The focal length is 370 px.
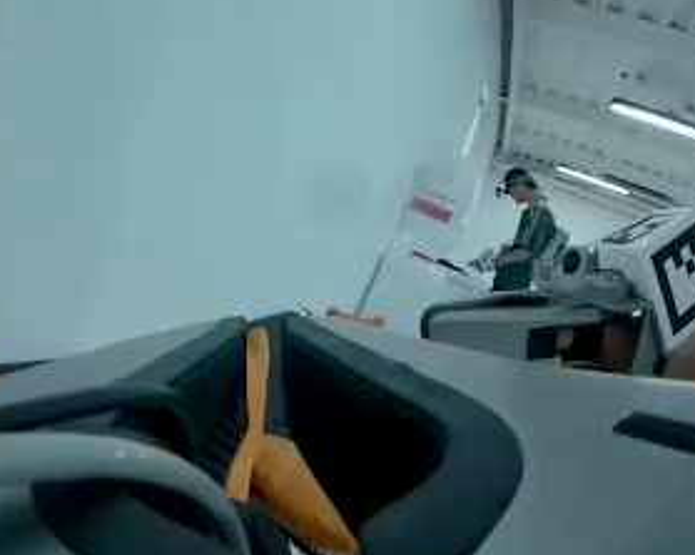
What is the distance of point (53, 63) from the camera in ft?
0.815

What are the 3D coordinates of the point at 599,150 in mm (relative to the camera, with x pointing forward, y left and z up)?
(4841, -3617, 1498)

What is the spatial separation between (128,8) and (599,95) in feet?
14.624

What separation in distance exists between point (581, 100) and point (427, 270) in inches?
137.06

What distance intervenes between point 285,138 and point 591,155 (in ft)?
19.522

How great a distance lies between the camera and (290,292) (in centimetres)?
107.0

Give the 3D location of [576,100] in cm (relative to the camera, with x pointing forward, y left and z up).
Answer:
(372.1, -265.8, 173.9)

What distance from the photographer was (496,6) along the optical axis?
2.103 m

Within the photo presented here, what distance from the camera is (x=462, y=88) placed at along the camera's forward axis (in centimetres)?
198.0

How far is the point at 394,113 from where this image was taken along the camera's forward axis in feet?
3.854

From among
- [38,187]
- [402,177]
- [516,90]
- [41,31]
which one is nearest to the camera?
[41,31]

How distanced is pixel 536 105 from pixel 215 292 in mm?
4491

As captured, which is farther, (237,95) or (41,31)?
(237,95)

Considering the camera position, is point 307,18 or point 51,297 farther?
point 307,18

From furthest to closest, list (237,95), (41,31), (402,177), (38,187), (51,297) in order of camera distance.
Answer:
(402,177) > (237,95) > (51,297) > (38,187) > (41,31)

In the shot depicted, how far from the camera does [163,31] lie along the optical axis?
0.338 meters

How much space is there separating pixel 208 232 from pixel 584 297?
545 millimetres

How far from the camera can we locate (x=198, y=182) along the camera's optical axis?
1.755ft

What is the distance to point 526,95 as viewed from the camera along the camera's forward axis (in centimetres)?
395.7

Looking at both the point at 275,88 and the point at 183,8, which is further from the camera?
the point at 275,88

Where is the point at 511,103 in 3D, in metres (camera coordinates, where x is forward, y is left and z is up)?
(4.079, -2.033, 1.901)

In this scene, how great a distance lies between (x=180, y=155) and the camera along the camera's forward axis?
0.474 m

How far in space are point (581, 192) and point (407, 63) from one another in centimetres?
622.7
